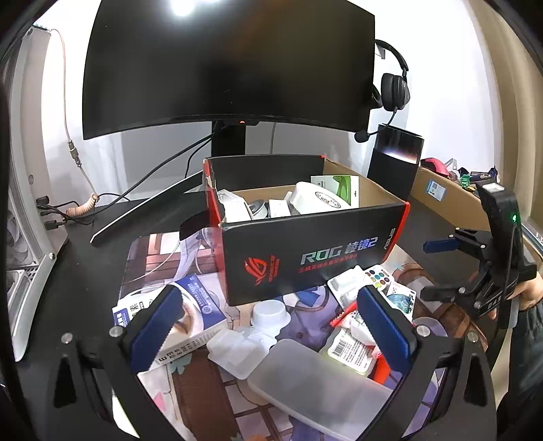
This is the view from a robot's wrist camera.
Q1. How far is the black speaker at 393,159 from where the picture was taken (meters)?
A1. 0.439 meters

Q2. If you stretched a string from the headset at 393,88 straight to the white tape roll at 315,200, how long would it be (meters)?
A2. 0.365 meters

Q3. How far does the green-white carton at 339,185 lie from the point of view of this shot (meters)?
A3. 0.330 meters

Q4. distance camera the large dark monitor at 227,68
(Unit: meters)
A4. 0.281 meters

